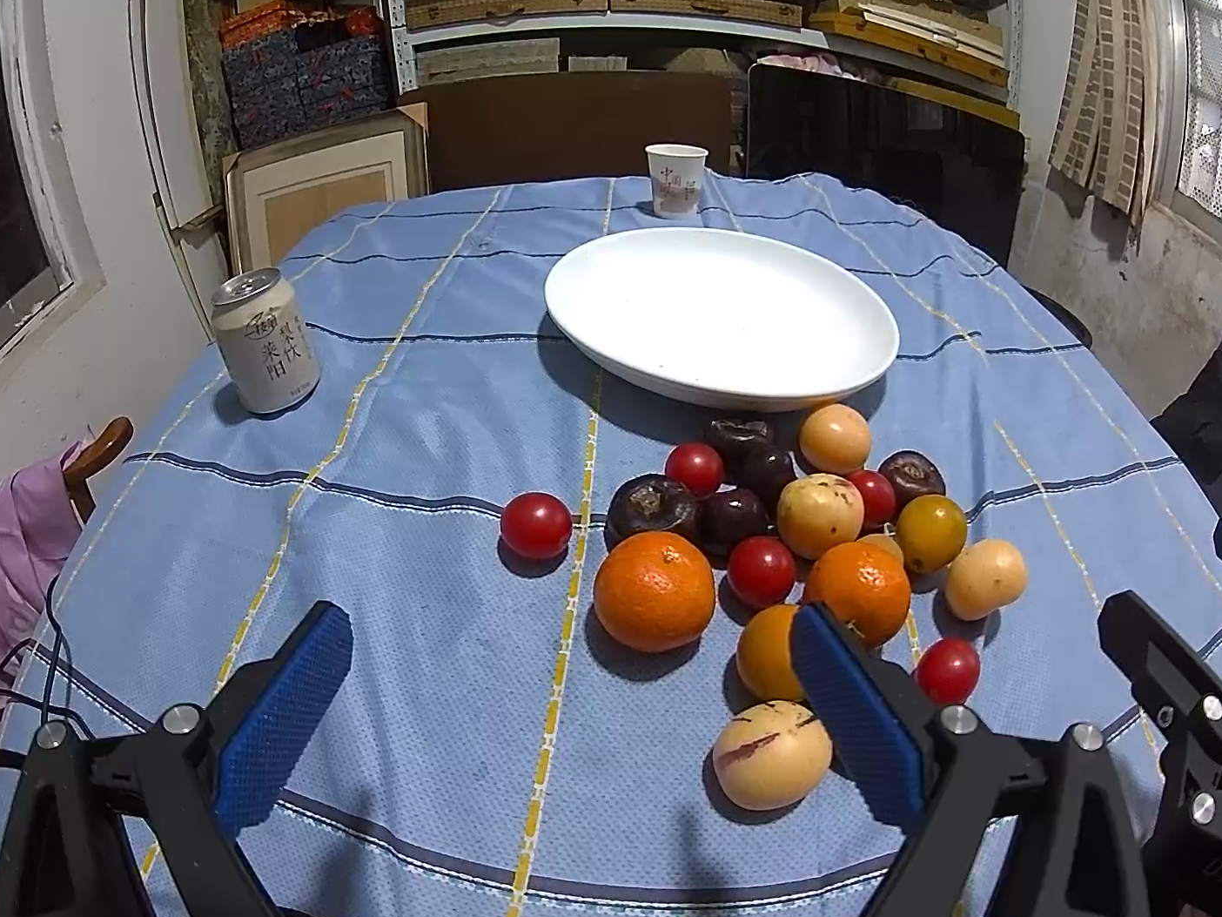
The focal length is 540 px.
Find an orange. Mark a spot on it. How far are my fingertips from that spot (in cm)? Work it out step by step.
Where the fingertips would meet: at (568, 598), depth ≈ 13.1 cm
Orange: at (652, 597), depth ≈ 18.3 cm
Ahead = object depth − fingertip depth = 18.3 − 13.1 = 5.2 cm
Right of the fingertips ≈ 2.9 cm
Down from the fingertips ≈ 1.4 cm
Total distance = √(ahead² + right² + down²) = √(5.2² + 2.9² + 1.4²) = 6.1 cm
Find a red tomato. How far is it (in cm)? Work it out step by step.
Position in the image: (535, 522)
Edge pixels: (500, 526), (571, 526)
Size in pixels = 571 − 500 = 71 px
Real size ≈ 3.1 cm
Depth = focal length × real size / size in pixels = 540 × 3.1 / 71 = 23.6 cm
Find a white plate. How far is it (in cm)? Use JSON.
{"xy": [715, 318], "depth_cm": 38.5}
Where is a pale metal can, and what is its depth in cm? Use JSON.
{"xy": [260, 330], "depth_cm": 29.4}
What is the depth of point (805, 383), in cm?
32.1
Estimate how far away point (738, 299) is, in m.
0.406
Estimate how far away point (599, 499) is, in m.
0.266
